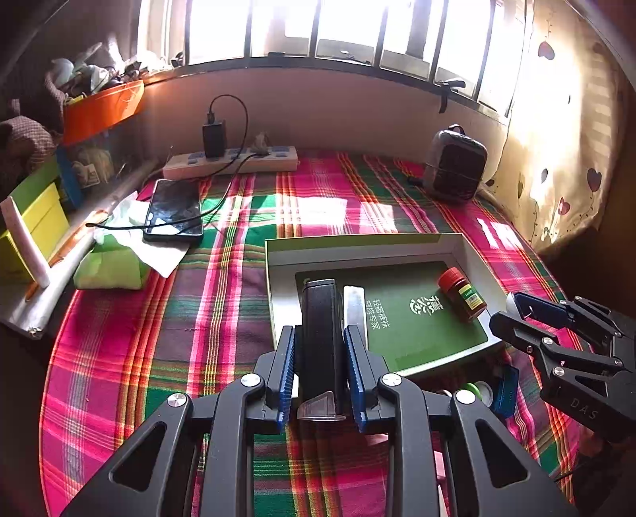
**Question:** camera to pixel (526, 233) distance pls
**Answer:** 0.470 meters from the camera.

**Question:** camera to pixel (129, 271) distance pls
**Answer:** 0.190 meters from the camera.

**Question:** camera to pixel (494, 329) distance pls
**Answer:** 0.136 meters from the camera.

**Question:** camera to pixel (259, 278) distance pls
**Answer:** 0.239 meters from the camera.

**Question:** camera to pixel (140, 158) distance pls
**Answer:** 0.437 meters from the camera.

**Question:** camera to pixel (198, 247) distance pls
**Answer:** 0.261 meters from the camera.

